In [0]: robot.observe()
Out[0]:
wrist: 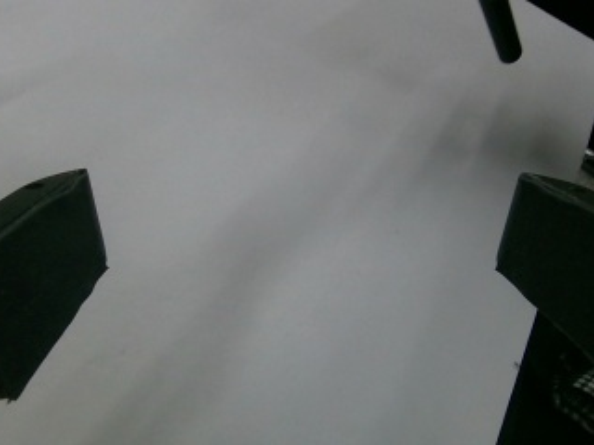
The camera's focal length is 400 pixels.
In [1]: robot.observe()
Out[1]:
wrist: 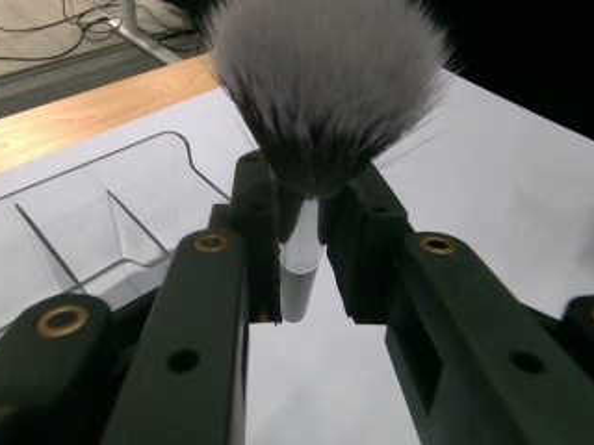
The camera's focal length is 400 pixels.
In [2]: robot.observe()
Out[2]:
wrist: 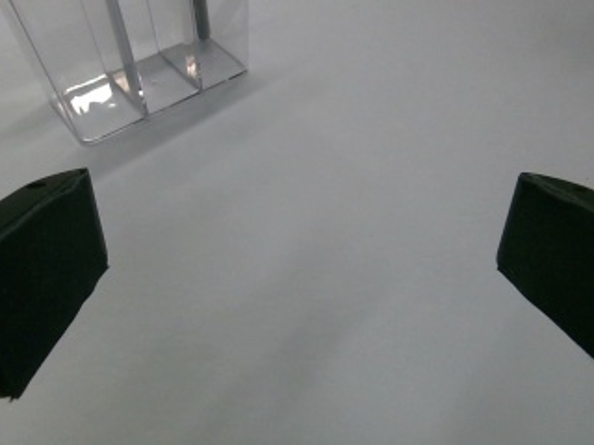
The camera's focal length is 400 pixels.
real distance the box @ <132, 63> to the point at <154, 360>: 162 mm
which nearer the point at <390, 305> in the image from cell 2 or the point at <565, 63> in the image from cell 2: the point at <390, 305> in the image from cell 2
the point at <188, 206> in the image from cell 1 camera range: 239 mm
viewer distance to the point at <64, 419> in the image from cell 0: 136 mm
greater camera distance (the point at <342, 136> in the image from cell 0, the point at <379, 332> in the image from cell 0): the point at <342, 136> in the image from cell 0
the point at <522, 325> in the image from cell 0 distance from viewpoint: 217 mm
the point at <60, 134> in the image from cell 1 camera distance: 381 mm
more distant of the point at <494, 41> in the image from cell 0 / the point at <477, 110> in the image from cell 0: the point at <477, 110> in the image from cell 0
